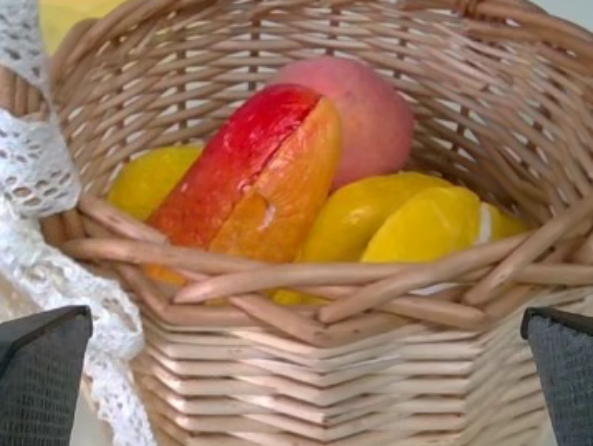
In camera coordinates, pixel 449,314 has a depth of 13.9 cm.
The camera depth at pixel 414,118 is 30.3 cm.
The distance from the camera to pixel 166,232 comes out to 21.0 cm.
Pixel 168,93 has a depth from the camera of 28.6 cm.
Pixel 207,227 and pixel 414,12 are 14.0 cm apart.
